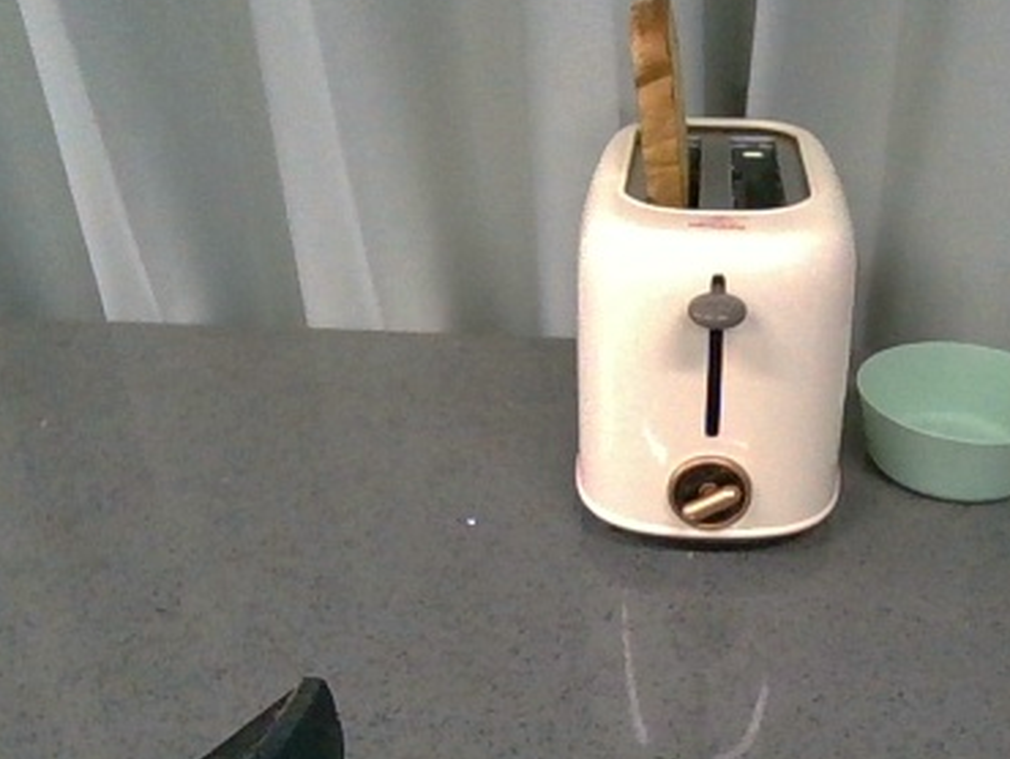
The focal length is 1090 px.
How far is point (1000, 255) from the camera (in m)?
0.717
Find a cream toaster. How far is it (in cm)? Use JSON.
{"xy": [713, 304], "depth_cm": 45.2}
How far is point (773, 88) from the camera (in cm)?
65.6
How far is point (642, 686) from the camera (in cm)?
46.5
